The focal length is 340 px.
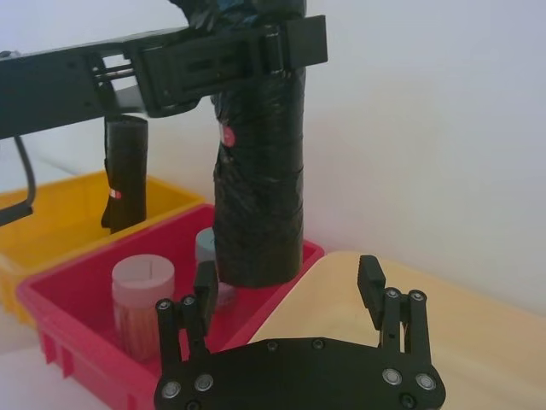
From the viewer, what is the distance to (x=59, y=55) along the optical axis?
0.388ft

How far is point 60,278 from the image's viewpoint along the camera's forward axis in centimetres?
28.5

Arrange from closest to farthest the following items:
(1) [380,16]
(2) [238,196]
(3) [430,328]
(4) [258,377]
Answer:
(4) [258,377], (2) [238,196], (1) [380,16], (3) [430,328]

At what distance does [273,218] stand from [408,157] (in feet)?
0.719

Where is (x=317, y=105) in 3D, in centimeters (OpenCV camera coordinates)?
(4.9, -11.1, 37.6)

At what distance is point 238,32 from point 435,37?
0.244 m

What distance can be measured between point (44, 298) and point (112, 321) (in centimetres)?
8.5

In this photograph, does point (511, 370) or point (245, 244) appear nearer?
point (245, 244)

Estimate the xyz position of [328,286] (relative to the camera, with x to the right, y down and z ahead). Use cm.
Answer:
(6.0, 9.0, 37.0)

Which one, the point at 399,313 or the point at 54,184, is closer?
the point at 399,313

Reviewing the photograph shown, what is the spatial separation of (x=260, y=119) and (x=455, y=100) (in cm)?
22.9

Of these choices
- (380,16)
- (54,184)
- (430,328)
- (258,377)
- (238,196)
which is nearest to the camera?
(258,377)

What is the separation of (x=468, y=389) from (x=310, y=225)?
0.234 m

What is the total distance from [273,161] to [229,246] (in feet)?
0.184

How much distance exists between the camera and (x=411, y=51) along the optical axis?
305 millimetres

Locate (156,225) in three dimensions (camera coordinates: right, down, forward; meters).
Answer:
(-0.133, 0.024, 0.378)

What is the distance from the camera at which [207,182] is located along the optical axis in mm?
501

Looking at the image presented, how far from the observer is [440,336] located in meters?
0.342

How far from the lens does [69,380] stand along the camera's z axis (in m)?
0.268

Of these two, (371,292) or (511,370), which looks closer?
(371,292)

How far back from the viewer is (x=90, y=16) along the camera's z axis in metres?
0.521

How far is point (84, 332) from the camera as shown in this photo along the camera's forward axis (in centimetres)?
23.0

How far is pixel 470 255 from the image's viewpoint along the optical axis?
13.32 inches
